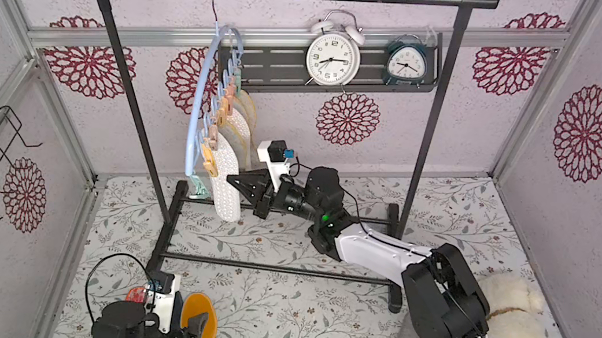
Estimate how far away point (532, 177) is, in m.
1.127
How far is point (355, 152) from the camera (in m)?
1.241
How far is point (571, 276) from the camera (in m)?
0.978
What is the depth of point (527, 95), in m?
1.082
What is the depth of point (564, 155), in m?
1.007
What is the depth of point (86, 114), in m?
1.113
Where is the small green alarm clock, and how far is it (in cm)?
(407, 64), 91.5 cm
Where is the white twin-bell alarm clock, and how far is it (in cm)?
(333, 55), 89.3 cm
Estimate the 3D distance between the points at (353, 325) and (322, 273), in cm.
14.2
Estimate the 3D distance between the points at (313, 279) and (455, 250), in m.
0.455
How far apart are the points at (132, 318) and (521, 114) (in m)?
1.066
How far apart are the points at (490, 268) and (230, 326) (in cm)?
64.1
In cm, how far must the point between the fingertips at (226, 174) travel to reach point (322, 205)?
20.4
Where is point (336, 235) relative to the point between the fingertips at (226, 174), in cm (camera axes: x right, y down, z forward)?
20.2, 11.5, -9.0
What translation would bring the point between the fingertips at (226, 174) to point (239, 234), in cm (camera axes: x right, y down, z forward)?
0.4, 12.9, 26.3
